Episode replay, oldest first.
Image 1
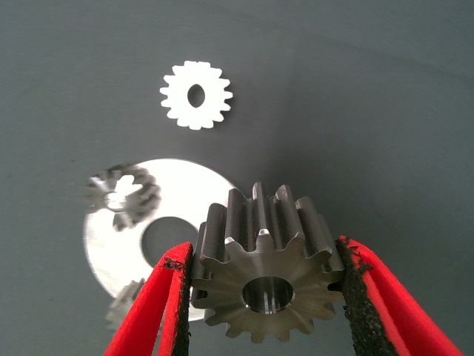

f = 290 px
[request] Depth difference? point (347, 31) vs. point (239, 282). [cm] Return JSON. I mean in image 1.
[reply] {"result_cm": 10.4}
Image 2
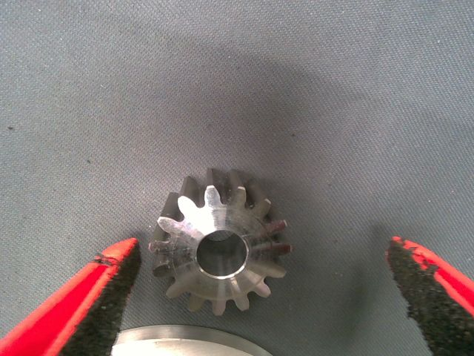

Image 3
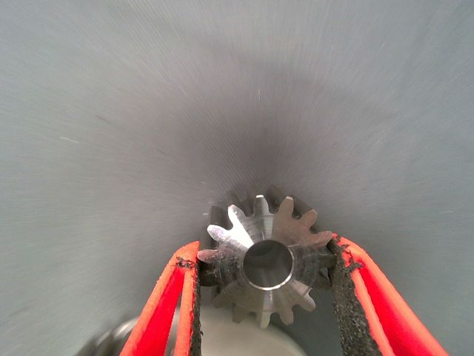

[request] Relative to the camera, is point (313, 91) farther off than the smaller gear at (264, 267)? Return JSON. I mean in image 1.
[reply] {"result": true}
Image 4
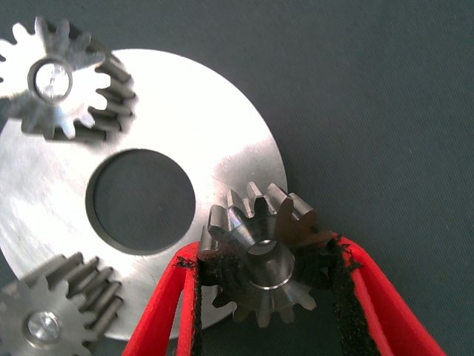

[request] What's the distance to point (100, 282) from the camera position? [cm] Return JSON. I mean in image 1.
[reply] {"result_cm": 22.3}
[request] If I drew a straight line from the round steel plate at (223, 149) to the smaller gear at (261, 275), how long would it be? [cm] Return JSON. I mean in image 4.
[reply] {"result_cm": 6.3}
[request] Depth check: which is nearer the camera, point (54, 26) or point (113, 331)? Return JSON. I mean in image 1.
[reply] {"result": "point (54, 26)"}
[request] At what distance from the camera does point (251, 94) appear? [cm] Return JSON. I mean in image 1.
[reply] {"result_cm": 19.4}
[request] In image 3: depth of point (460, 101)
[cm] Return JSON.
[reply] {"result_cm": 10.5}
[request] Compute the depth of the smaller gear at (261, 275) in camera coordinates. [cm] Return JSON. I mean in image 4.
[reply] {"result_cm": 8.5}
